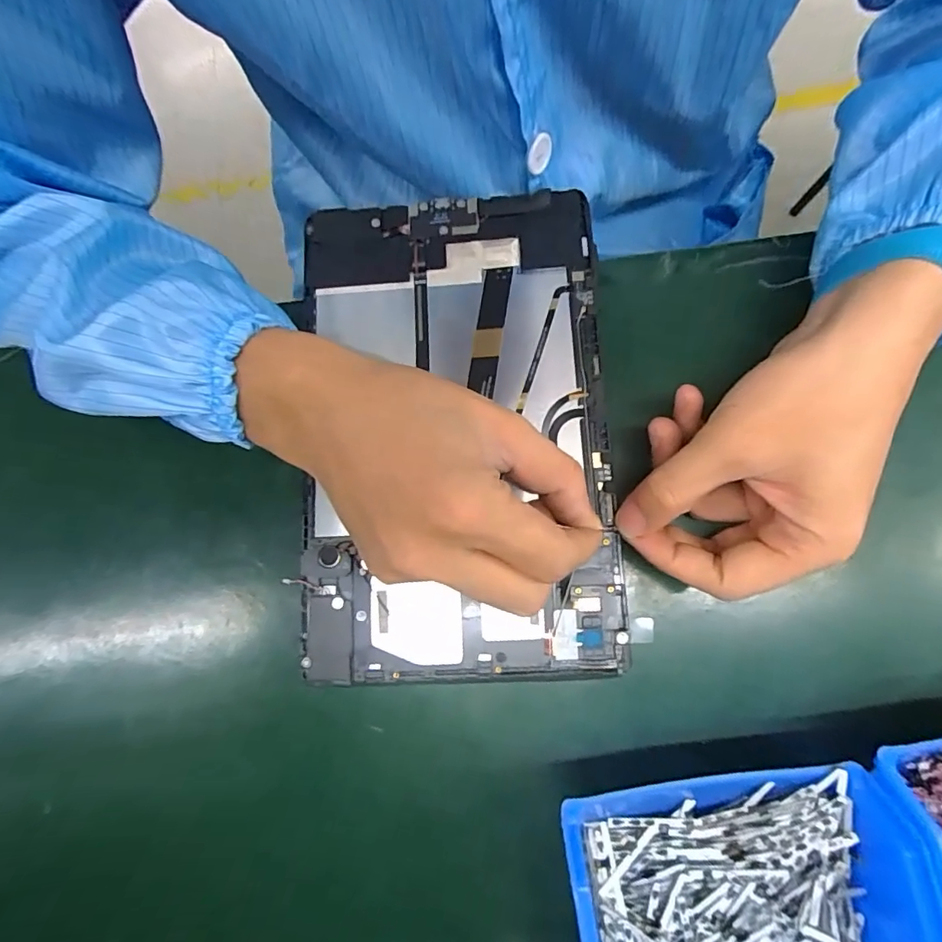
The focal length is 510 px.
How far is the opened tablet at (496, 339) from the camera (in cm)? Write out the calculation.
Opposite edges: (462, 199), (462, 683)
Real size: about 23.8 cm
Size in pixels = 683 - 199 = 484 px
Distance from the camera = focal length * real size / size in pixels = 510 * 23.8 / 484 = 25.1 cm
